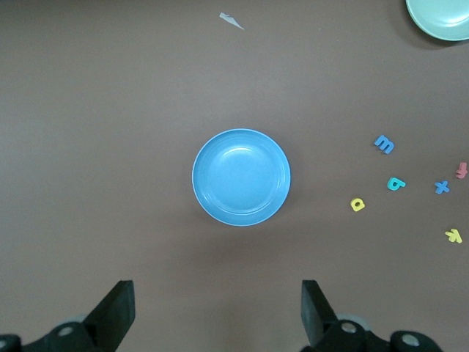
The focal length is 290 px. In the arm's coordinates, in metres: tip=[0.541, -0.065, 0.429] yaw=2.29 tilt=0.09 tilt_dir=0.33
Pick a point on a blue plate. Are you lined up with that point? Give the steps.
Blue plate: pixel (241, 177)
Where the gripper would land: (238, 173)
Gap right in the picture ≈ 0.005 m
Gap up in the picture ≈ -0.007 m
Picture right, in the arm's axes = (cos(yaw), sin(yaw)) = (cos(2.29), sin(2.29)) = (-0.659, 0.752)
Picture up, in the arm's axes = (-sin(yaw), cos(yaw)) = (-0.752, -0.659)
Move = gap right · picture right + gap up · picture up = 0.005 · (-0.659, 0.752) + (-0.007) · (-0.752, -0.659) = (0.002, 0.008) m
New position = tip + move = (0.541, -0.065) + (0.002, 0.008) = (0.543, -0.057) m
Distance to move = √(0.002² + 0.008²) = 0.008 m
Lined up (within 0.02 m)? 0.008 < 0.02, so yes
